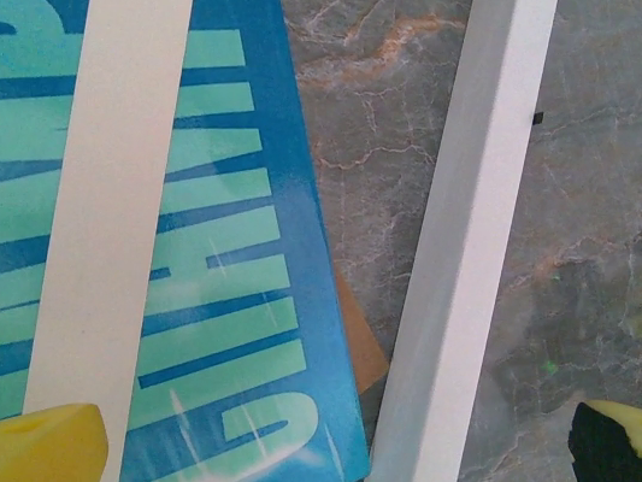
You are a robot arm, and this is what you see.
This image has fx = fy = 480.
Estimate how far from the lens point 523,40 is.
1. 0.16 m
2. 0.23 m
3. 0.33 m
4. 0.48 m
1
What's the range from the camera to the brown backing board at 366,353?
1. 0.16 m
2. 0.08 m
1
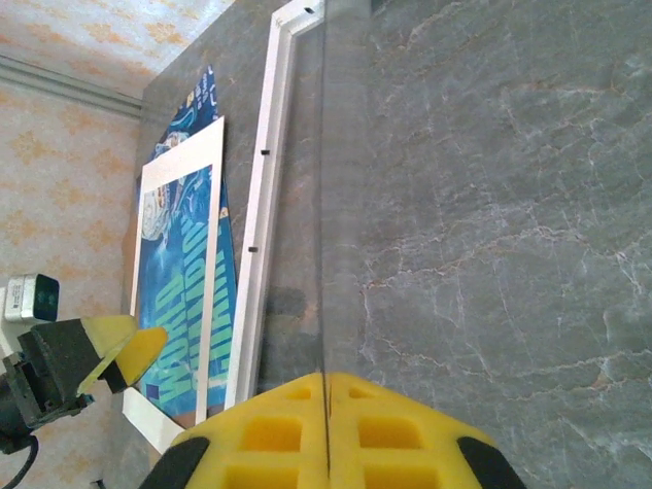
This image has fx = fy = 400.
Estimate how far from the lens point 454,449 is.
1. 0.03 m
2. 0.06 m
2
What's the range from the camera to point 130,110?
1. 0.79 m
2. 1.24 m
1
